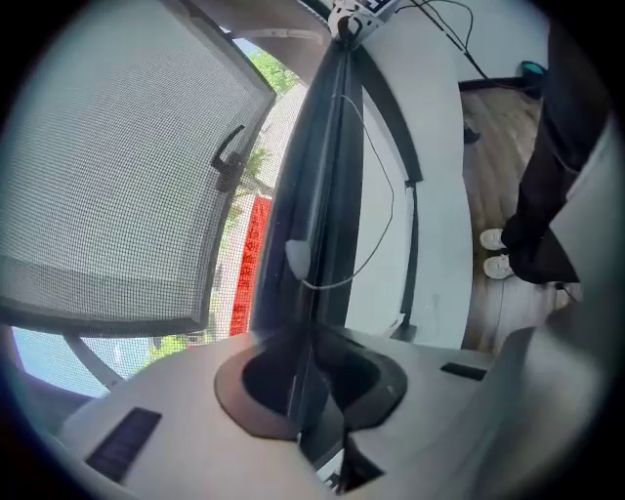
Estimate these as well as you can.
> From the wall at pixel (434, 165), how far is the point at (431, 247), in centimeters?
approximately 50.1 cm
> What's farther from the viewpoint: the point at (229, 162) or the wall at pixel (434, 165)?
the wall at pixel (434, 165)
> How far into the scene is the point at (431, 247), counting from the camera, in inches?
approximately 26.5 in
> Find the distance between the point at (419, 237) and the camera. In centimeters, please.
approximately 71.4 cm
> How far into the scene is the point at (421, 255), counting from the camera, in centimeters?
approximately 69.4 cm
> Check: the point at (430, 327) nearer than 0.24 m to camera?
no
